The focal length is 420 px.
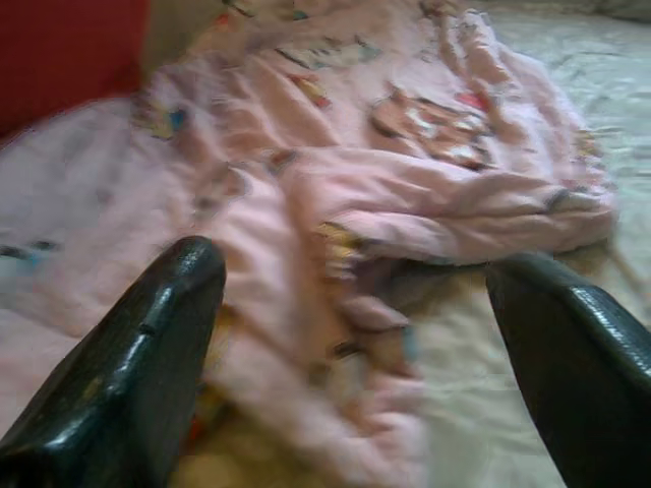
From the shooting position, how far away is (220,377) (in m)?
0.27

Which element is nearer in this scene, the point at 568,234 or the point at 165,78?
the point at 568,234

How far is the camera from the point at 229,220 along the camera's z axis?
1.098 feet

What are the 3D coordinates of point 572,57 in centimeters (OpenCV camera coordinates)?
(55.8, -42.3, 91.6)

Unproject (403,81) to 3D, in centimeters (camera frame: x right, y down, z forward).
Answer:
(13.9, -29.1, 73.1)

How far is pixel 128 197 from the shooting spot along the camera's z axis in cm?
44.4

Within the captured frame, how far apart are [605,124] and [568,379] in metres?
0.78

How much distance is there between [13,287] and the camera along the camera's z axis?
0.34m

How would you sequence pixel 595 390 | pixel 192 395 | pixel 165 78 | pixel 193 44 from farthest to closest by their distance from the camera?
pixel 193 44 > pixel 165 78 > pixel 192 395 > pixel 595 390

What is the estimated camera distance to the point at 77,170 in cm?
44.5

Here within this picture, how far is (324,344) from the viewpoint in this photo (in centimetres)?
30.7

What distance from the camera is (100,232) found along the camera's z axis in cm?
39.8

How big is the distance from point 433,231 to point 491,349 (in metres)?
0.12

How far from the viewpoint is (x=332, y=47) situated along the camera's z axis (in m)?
0.84

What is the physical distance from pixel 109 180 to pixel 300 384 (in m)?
0.33

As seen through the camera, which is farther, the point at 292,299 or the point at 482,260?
the point at 482,260

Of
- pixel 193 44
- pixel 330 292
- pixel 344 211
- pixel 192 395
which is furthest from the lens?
pixel 193 44

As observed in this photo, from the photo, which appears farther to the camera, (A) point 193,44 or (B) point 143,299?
(A) point 193,44

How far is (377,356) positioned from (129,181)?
1.117ft

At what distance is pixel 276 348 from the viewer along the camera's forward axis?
0.942 ft

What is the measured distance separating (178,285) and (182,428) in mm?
27

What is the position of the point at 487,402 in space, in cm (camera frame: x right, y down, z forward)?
(12.7, 12.5, 32.0)

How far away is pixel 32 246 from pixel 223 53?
545 mm
